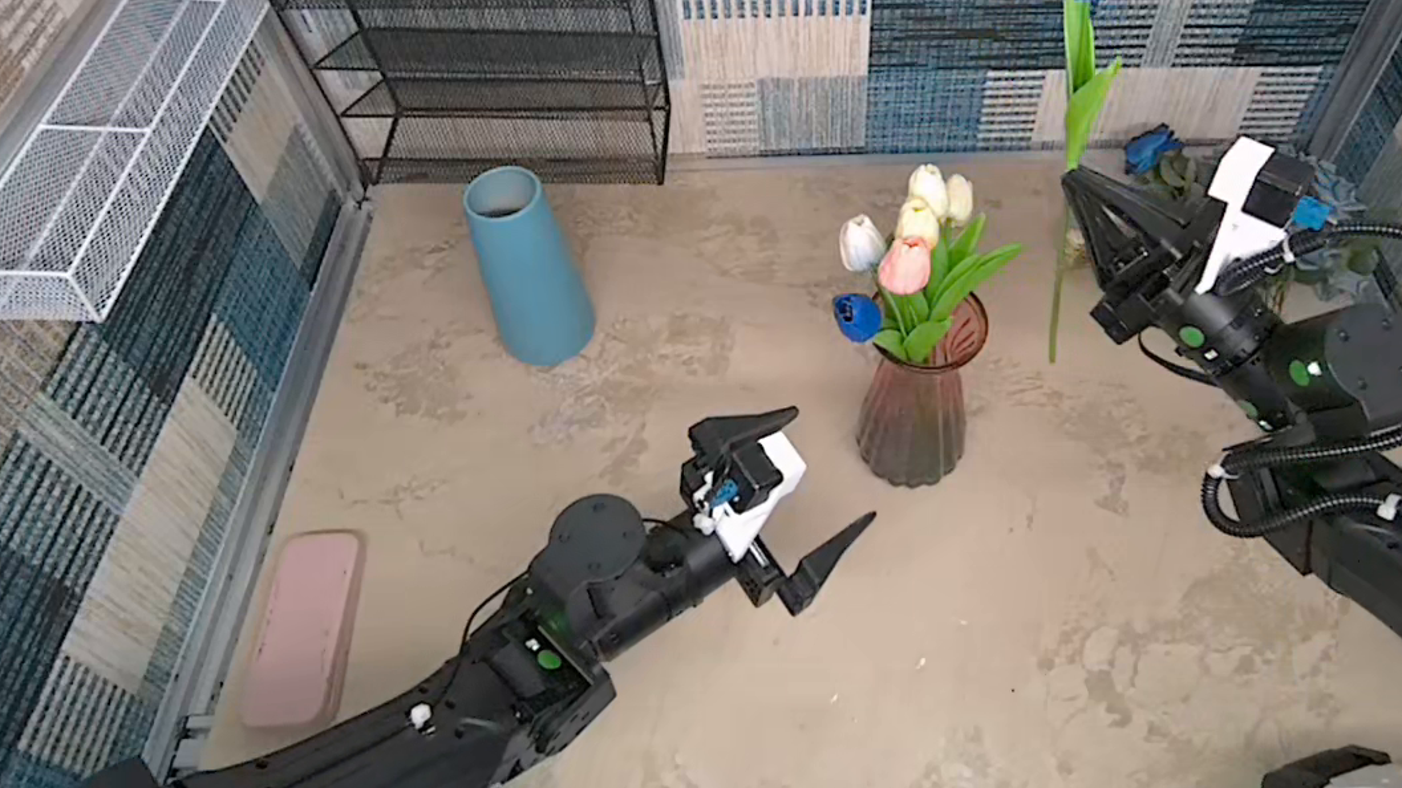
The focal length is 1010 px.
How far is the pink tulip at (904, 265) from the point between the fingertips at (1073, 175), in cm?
13.7
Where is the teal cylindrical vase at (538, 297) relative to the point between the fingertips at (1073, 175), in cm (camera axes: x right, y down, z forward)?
-43.4, 9.3, 30.5
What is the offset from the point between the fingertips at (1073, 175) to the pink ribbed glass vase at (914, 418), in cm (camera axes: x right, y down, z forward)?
-7.2, 20.9, 29.8
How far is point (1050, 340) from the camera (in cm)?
73.9
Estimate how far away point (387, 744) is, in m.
0.52
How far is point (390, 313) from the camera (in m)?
1.09
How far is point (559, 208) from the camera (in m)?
1.20
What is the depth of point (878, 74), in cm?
119.6
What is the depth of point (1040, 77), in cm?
121.1
